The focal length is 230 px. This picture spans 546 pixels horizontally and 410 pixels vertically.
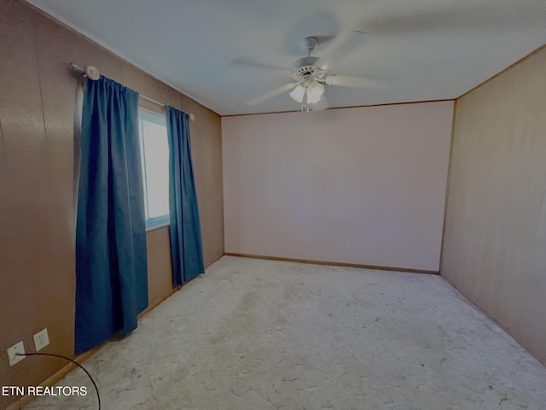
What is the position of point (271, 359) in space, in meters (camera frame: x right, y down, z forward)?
(-0.01, 1.14, 1.69)

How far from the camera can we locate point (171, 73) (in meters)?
2.19

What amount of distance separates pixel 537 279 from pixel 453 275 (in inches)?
47.2

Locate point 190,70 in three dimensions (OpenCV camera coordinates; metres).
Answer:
(-0.76, -1.23, 2.11)

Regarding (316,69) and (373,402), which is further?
(316,69)

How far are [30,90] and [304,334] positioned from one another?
8.26 ft

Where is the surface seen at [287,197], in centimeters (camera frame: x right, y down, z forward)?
(22, -11, 357)

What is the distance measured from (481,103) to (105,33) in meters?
3.43

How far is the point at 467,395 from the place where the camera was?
1.41 m

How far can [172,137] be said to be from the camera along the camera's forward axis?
2500 millimetres

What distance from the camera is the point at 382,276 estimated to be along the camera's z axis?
3102 mm

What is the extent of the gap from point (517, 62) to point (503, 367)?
2383mm

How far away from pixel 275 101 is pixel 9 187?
254 centimetres

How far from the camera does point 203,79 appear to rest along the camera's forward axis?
2311 millimetres

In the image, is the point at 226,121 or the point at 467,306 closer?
the point at 467,306

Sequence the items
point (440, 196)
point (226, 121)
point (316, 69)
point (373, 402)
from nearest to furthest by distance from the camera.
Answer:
point (373, 402) < point (316, 69) < point (440, 196) < point (226, 121)

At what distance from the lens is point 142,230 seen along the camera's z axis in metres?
2.08

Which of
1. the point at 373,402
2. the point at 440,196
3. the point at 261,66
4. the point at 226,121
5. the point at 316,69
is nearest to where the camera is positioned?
the point at 373,402

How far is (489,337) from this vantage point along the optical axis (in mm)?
1928

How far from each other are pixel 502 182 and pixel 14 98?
142 inches

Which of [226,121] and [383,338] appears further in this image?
[226,121]

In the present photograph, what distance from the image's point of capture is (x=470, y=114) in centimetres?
258

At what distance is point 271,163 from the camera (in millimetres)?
3566
